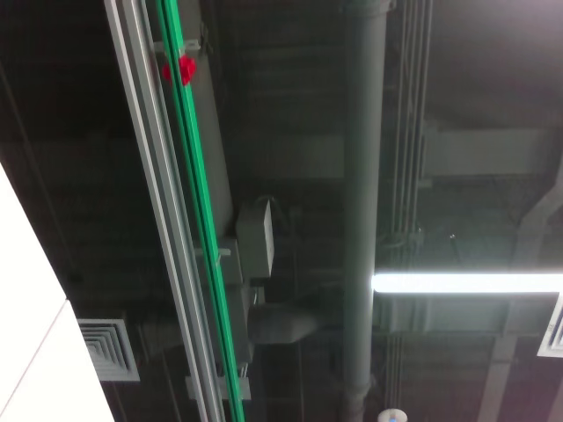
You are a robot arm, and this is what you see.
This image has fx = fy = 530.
the spot at (237, 231) depth - 2.48 m
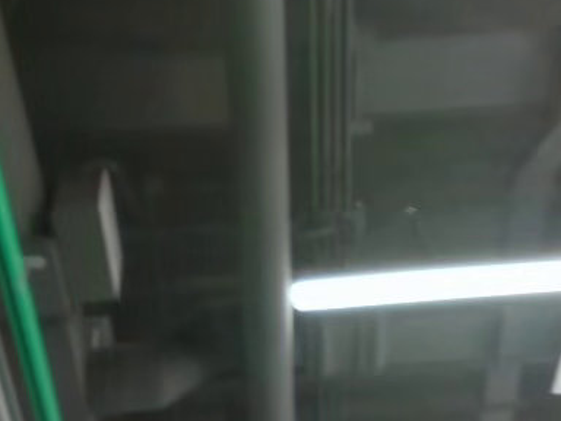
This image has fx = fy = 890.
the spot at (387, 313) depth - 2.92 m
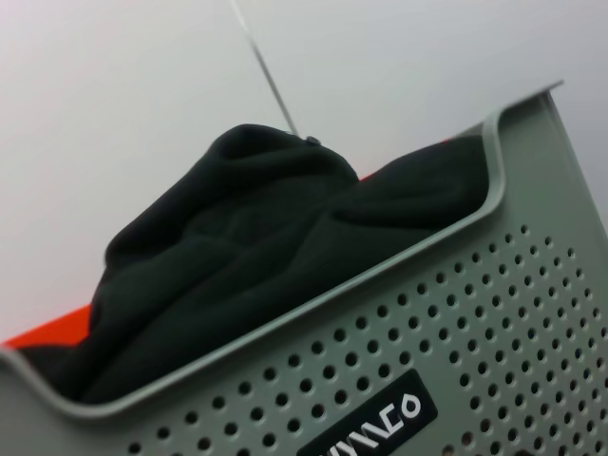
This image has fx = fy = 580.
the spot at (218, 192) depth - 0.29 m
